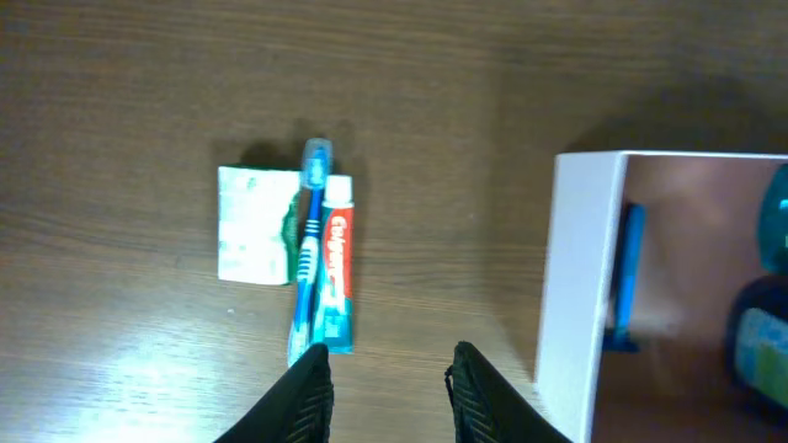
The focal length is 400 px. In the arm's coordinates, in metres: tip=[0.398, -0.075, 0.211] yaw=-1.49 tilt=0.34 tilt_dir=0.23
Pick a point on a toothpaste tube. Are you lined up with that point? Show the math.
Toothpaste tube: at (333, 325)
Spot straight below the gripper: (410, 233)
Error right in the image ≈ -0.059 m
Error up in the image ≈ -0.071 m
Image right, in the arm's axes = (cos(yaw), sin(yaw)) = (cos(-1.49), sin(-1.49)) = (0.081, -0.997)
Image up, in the arm's axes = (-sin(yaw), cos(yaw)) = (0.997, 0.081)
Move = error right × image right + error up × image up = -0.059 × (0.081, -0.997) + (-0.071) × (0.997, 0.081) = (-0.076, 0.053) m
Target = tip + move = (0.398, -0.075) + (-0.076, 0.053) = (0.322, -0.022) m
Length of the move = √((-0.076)² + 0.053²) = 0.093 m
Lined up (within 0.02 m)? 0.093 ≥ 0.02, so no
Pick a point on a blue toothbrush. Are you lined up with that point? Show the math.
Blue toothbrush: at (315, 166)
Spot straight below the gripper: (410, 233)
Error right in the image ≈ -0.068 m
Error up in the image ≈ 0.051 m
Image right, in the arm's axes = (cos(yaw), sin(yaw)) = (cos(-1.49), sin(-1.49)) = (0.081, -0.997)
Image up, in the arm's axes = (-sin(yaw), cos(yaw)) = (0.997, 0.081)
Move = error right × image right + error up × image up = -0.068 × (0.081, -0.997) + 0.051 × (0.997, 0.081) = (0.045, 0.072) m
Target = tip + move = (0.398, -0.075) + (0.045, 0.072) = (0.443, -0.003) m
Length of the move = √(0.045² + 0.072²) = 0.085 m
Lined up (within 0.02 m)? 0.085 ≥ 0.02, so no
